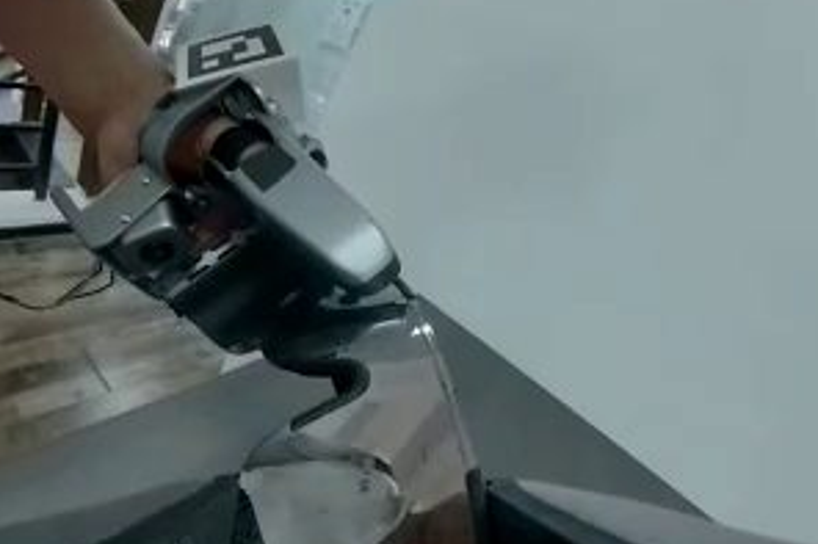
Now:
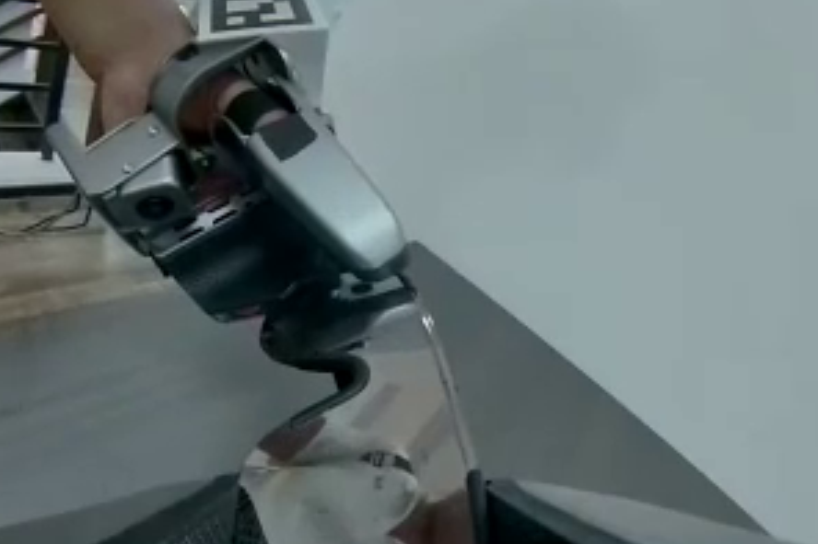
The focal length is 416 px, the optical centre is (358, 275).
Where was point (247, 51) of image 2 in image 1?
moved
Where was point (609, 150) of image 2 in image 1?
[594, 213]
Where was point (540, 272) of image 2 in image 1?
[531, 322]
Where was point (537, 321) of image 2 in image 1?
[530, 366]
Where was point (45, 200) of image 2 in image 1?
[40, 240]
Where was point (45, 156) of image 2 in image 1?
[37, 196]
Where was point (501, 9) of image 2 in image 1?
[494, 77]
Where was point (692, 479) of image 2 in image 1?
[672, 502]
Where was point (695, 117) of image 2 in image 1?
[672, 182]
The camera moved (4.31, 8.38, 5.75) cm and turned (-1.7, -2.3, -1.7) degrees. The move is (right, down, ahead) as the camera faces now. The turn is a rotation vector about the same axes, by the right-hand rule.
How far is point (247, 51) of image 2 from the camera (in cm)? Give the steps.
In image 1: it moved, so can't triangulate
Depth ≈ 18.1 cm
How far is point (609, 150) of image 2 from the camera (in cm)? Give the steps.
In image 1: (594, 213)
Lens distortion: too large to triangulate
Depth ≈ 59.5 cm
